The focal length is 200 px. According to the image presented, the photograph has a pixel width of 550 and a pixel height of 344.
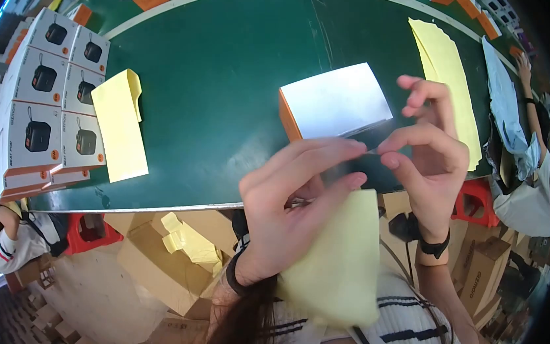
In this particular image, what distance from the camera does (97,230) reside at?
1.139m

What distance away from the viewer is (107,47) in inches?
10.19

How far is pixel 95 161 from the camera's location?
26.0 centimetres

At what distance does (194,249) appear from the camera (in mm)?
1048

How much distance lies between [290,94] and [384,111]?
0.093 metres

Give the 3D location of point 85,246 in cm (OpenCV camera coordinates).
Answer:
(-116.8, 45.3, 77.6)

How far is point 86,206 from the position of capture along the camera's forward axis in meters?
0.297

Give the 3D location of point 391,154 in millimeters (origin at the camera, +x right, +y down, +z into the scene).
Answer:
(82, -13, 125)

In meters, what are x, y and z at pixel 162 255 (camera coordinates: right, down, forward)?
(-0.681, 0.503, 1.018)

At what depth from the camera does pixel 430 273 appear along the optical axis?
237 mm

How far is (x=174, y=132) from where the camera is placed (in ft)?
0.936

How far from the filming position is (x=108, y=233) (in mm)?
958

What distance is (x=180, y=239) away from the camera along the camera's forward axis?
103.1 centimetres
